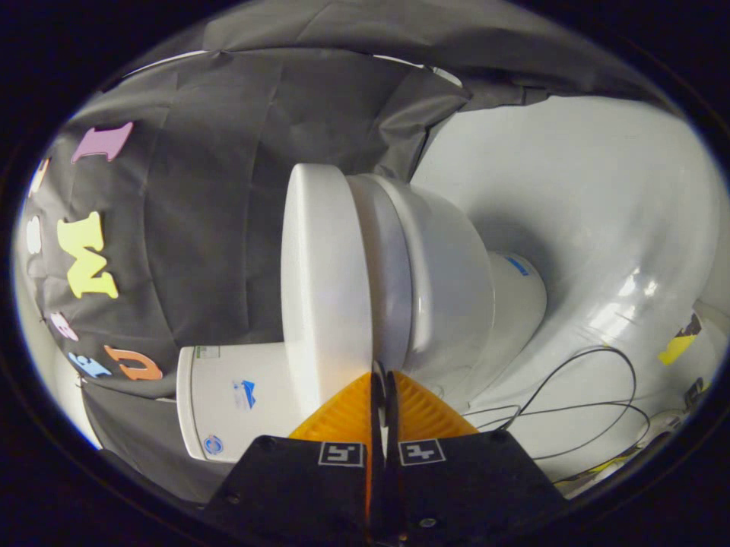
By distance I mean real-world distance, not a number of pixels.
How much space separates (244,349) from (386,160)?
3.035 ft

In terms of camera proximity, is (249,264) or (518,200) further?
(249,264)

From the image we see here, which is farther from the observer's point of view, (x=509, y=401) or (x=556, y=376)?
(x=509, y=401)

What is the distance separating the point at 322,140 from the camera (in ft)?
2.549

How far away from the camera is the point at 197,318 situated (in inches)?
35.19

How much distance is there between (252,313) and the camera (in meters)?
1.047

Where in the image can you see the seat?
(389, 273)

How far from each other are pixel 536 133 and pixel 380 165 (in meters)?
0.644

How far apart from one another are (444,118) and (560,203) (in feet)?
1.991

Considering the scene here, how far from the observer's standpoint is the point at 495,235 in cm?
53.6

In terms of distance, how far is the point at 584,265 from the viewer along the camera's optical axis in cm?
32.0

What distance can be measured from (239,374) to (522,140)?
3.210 feet

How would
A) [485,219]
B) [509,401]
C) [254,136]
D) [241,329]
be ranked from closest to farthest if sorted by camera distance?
1. [509,401]
2. [485,219]
3. [254,136]
4. [241,329]

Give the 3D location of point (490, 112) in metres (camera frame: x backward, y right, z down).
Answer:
(-0.544, 0.398, -0.616)

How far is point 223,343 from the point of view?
3.360ft

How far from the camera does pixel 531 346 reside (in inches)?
15.56

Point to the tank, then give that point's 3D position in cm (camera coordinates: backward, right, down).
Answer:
(230, 403), at (-38.7, -29.3, 31.1)

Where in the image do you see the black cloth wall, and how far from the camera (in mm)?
(207, 228), 763 mm

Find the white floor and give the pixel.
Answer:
[610, 228]

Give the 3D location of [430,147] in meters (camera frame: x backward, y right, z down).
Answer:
(-0.846, 0.254, -0.589)

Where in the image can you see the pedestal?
(515, 296)

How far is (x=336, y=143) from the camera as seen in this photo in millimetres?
805

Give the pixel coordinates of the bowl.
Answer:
(454, 281)
